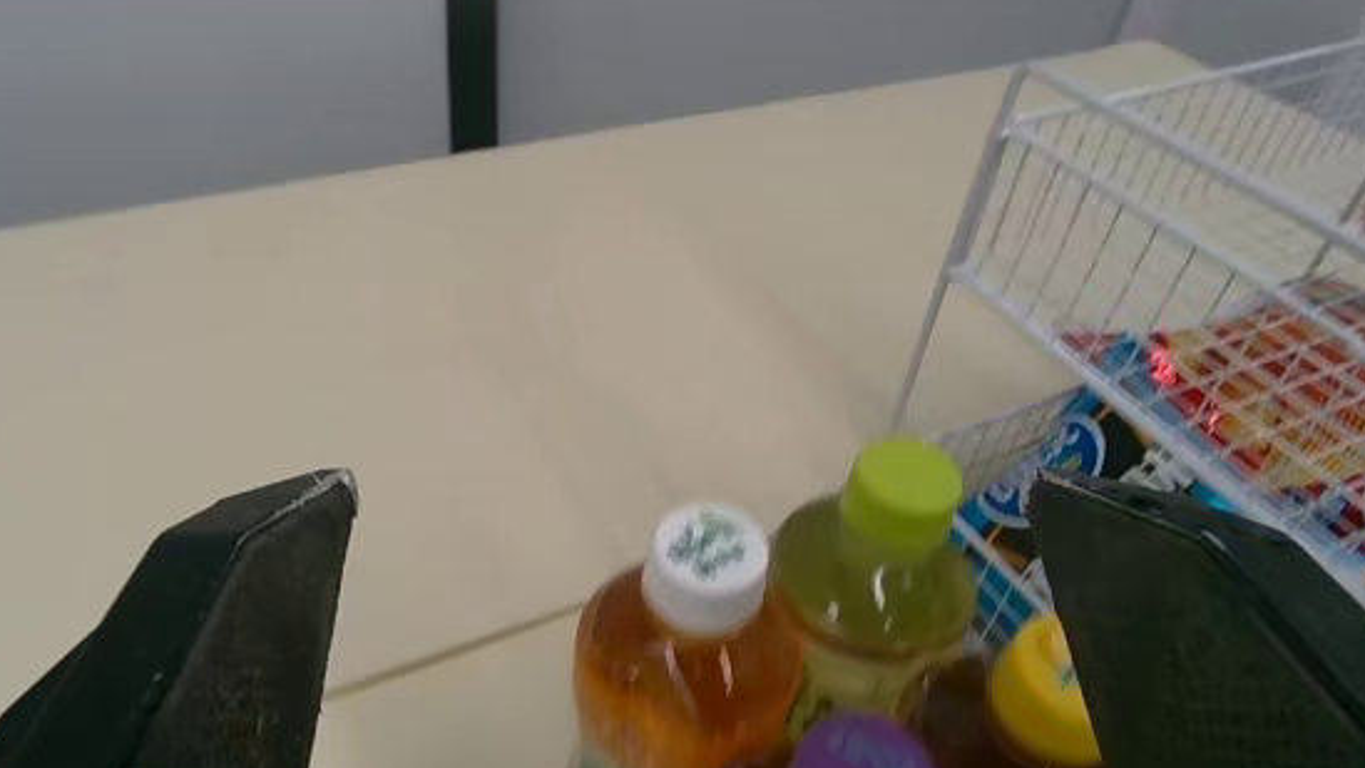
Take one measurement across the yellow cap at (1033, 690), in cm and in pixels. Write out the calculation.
Physical span ~ 2.8 cm
Edge pixels: (1017, 635), (1055, 761)
Span in pixels = sqrt((1055 - 1017)**2 + (761 - 635)**2) = 132 px
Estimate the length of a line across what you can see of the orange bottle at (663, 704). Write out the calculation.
Physical span ~ 5.4 cm
Edge pixels: (579, 698), (787, 713)
Span in pixels = sqrt((787 - 579)**2 + (713 - 698)**2) = 209 px
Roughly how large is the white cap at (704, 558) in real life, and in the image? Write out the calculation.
Physical span ~ 3.1 cm
Edge pixels: (704, 505), (704, 635)
Span in pixels = 635 - 505 = 130 px
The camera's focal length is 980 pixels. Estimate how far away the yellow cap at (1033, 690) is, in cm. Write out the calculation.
Depth = focal length * physical span / span in pixels = 980 * 2.8 / 132 = 20.8 cm
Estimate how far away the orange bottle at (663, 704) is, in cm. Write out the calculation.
Depth = focal length * physical span / span in pixels = 980 * 5.4 / 209 = 25.3 cm
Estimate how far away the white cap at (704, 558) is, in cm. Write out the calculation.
Depth = focal length * physical span / span in pixels = 980 * 3.1 / 130 = 23.4 cm
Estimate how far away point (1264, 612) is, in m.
0.068
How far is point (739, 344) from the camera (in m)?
0.540
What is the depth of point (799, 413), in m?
0.499
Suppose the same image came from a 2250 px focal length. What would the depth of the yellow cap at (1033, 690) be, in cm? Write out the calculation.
Depth = focal length * physical span / span in pixels = 2250 * 2.8 / 132 = 47.7 cm
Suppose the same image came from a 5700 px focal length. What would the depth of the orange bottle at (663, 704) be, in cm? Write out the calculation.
Depth = focal length * physical span / span in pixels = 5700 * 5.4 / 209 = 147.3 cm
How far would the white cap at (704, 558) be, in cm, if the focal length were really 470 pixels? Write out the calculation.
Depth = focal length * physical span / span in pixels = 470 * 3.1 / 130 = 11.2 cm
